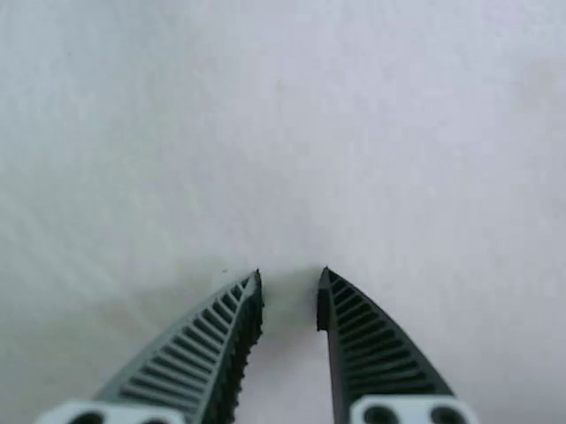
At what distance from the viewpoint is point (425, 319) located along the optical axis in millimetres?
144

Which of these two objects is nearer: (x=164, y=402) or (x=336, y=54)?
(x=164, y=402)

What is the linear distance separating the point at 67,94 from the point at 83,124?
1.1cm

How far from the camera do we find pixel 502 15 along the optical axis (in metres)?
0.14

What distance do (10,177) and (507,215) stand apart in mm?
172

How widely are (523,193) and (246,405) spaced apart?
125 mm

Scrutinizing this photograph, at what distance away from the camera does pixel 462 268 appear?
0.470ft

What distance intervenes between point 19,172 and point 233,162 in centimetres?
7.2

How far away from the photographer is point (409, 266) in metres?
0.14

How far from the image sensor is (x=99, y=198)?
0.14 meters

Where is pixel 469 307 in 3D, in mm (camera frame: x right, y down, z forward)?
(66, 31, 144)

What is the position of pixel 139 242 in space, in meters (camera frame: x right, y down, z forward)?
(-0.050, 0.007, 0.137)

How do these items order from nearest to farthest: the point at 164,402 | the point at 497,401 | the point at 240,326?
the point at 164,402
the point at 240,326
the point at 497,401

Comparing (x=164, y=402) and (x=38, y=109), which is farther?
(x=38, y=109)

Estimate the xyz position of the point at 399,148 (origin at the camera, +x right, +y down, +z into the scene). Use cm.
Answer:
(4.0, -2.6, 14.0)

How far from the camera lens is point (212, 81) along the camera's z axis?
13.5cm

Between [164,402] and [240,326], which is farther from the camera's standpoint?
[240,326]

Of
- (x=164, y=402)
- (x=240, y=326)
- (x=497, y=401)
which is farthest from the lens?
(x=497, y=401)

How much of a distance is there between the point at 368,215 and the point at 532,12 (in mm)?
92

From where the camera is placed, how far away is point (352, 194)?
0.460 feet

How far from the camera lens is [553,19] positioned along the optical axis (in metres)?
0.14

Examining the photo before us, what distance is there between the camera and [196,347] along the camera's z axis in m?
0.09

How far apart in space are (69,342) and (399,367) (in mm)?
111
